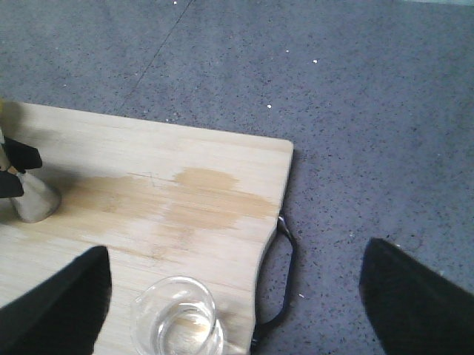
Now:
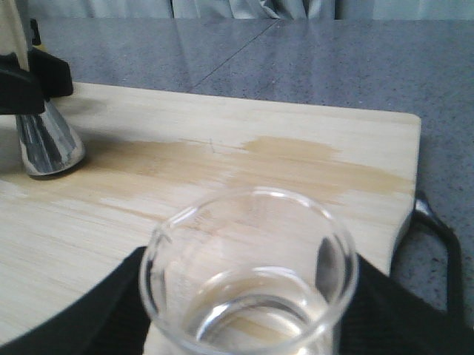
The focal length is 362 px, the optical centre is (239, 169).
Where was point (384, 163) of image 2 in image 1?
[264, 191]
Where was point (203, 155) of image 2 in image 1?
[146, 190]
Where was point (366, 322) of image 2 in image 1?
on the gripper
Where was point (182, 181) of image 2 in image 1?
[135, 216]
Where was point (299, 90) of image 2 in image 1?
[216, 99]
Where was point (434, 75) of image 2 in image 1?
[317, 80]
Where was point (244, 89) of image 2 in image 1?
[172, 99]
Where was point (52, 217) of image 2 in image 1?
[52, 254]
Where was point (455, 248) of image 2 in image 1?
[296, 248]
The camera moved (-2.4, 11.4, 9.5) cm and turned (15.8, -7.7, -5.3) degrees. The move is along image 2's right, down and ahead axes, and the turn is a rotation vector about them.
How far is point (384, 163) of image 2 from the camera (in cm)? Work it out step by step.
In image 1: (264, 191)
Lens distortion: small
With the camera's turn undone = (264, 191) rotated by (-15.8, 7.7, 5.3) degrees = (310, 302)
Parallax in y = 302 - 163 = 139 px
Pixels from centre = 302 - 169 = 133 px
Depth = (focal length * move down - pixels from centre * move ahead) / parallax = (362 * 11.4 - 133 * 9.5) / 139 = (4126.8 - 1263.5) / 139 = 2863.3 / 139 = 20.6 cm
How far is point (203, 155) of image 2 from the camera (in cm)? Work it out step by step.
In image 1: (146, 190)
Lens distortion: small
With the camera's turn undone = (146, 190) rotated by (-15.8, 7.7, 5.3) degrees = (187, 286)
Parallax in y = 286 - 155 = 131 px
Pixels from centre = 286 - 169 = 117 px
Depth = (focal length * move down - pixels from centre * move ahead) / parallax = (362 * 11.4 - 117 * 9.5) / 131 = (4126.8 - 1111.5) / 131 = 3015.3 / 131 = 23.0 cm
